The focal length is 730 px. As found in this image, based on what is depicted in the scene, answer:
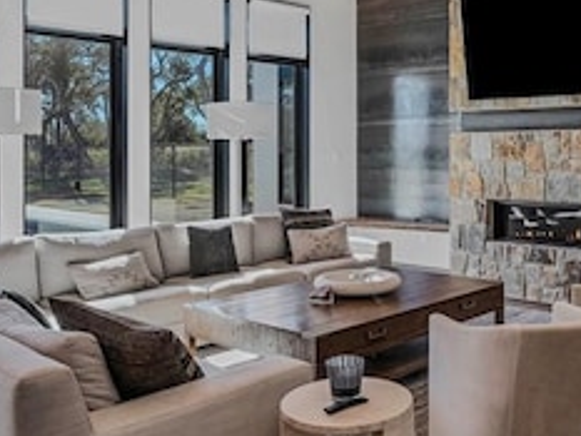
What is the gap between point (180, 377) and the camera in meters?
2.57

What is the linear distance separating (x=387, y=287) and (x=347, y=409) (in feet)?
6.23

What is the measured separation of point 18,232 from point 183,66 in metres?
2.07

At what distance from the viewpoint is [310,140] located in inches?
311

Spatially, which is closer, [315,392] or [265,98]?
[315,392]

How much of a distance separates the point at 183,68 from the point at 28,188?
1.75 metres

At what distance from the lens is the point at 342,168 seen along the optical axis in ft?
26.9

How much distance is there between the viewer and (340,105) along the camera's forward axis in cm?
815

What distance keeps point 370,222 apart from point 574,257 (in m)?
2.71

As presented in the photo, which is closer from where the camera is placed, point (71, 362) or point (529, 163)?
point (71, 362)

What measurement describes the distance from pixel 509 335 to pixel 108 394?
1315mm

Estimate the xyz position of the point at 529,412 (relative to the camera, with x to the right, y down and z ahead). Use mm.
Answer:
(848, 683, 2531)

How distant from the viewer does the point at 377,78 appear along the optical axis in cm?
803

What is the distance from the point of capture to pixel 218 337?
4.19m

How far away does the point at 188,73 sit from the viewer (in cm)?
697

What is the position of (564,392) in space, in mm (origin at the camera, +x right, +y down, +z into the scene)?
(967, 613, 2501)

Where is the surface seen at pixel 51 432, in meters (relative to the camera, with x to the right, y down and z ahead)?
(-0.63, 0.57, 2.17)

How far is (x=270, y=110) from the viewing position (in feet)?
19.8

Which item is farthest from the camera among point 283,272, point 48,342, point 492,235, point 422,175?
point 422,175

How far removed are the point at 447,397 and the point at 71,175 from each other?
4347 millimetres

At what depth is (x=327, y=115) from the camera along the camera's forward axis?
8.04 meters

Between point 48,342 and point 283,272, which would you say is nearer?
point 48,342

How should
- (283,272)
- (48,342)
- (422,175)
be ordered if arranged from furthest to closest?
(422,175), (283,272), (48,342)
